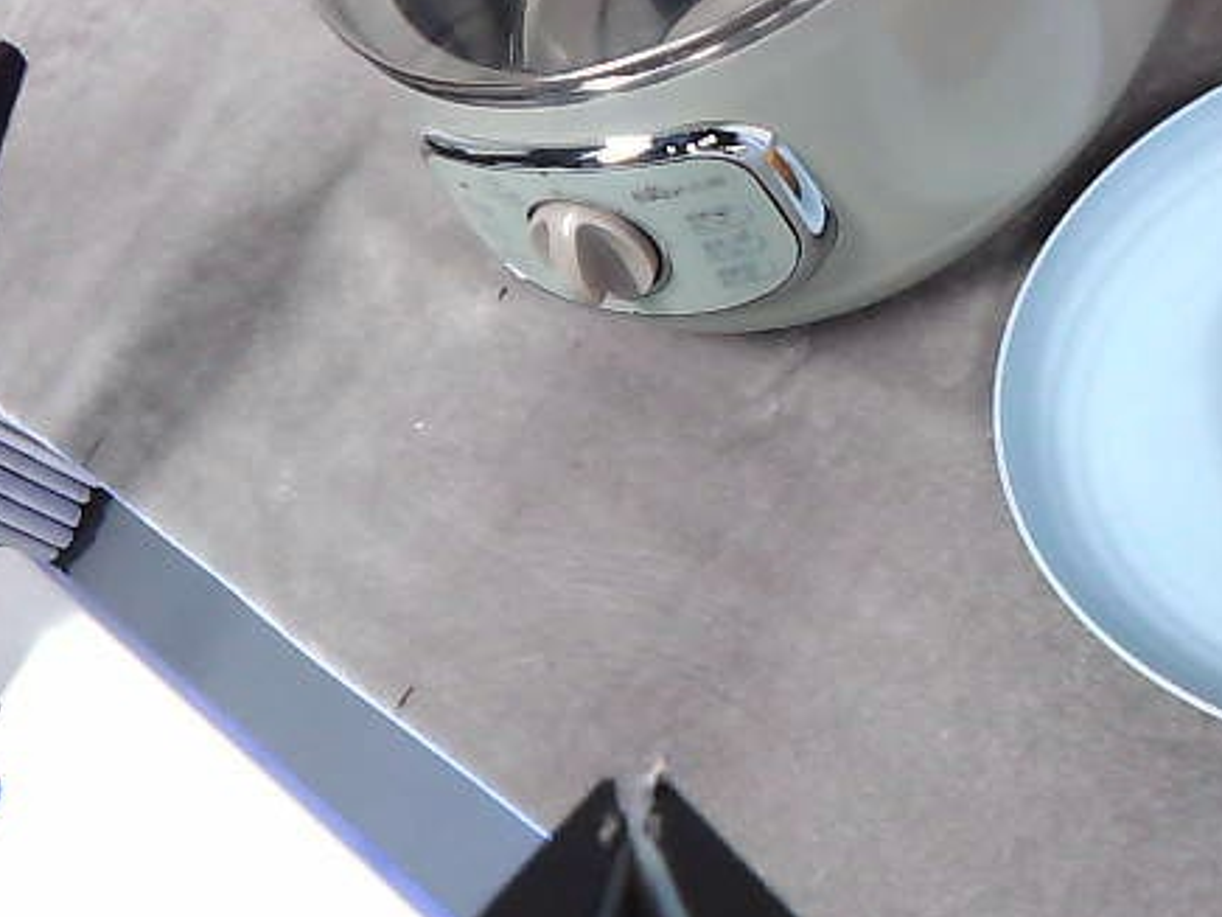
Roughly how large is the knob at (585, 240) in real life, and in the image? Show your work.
Real size ≈ 3.8 cm
Opposite edges: (547, 202), (640, 295)
Size in pixels = √((640 − 547)² + (295 − 202)²) = 132 px
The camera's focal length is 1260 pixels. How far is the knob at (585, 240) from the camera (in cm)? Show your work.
Depth = focal length × real size ÷ size in pixels = 1260 × 3.8 ÷ 132 = 36.3 cm
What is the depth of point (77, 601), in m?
0.51
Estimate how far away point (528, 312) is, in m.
0.47
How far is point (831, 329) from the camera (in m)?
0.41
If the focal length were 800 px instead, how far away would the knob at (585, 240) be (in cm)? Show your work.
Depth = focal length × real size ÷ size in pixels = 800 × 3.8 ÷ 132 = 23.0 cm
